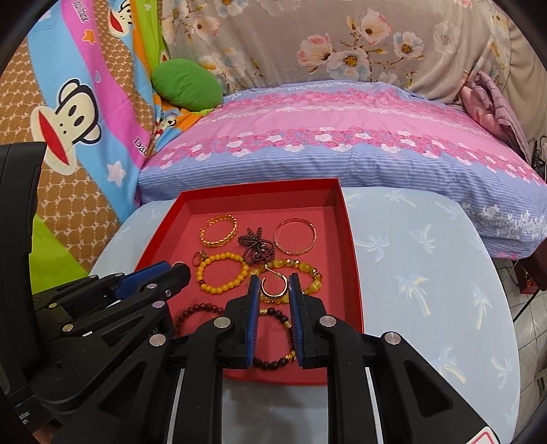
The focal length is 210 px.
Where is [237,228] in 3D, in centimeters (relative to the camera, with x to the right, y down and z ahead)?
(-5.3, -0.2, 30.2)

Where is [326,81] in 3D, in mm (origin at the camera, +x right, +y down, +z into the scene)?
(257, -731, 836)

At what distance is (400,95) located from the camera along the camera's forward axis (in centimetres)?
69.3

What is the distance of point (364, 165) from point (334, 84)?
0.752 m

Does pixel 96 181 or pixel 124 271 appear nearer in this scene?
pixel 124 271

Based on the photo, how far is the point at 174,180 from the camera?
424mm

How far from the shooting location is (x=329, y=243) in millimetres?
257

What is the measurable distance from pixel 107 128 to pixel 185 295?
1.470ft

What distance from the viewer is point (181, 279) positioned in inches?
5.78

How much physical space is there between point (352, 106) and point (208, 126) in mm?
476

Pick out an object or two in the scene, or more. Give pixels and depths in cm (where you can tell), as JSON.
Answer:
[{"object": "red tray", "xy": [349, 247]}, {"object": "amber bracelet", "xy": [307, 269]}, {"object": "green cushion", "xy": [186, 83], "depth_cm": 65.1}]

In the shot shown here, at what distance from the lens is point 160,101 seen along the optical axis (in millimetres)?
627

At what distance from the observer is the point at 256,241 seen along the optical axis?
26.7 centimetres

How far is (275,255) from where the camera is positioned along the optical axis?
0.258 metres

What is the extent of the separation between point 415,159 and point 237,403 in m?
0.447

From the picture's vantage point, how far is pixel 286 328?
189 mm

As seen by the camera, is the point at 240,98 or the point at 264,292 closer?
the point at 264,292

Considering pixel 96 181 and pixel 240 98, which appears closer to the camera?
pixel 96 181
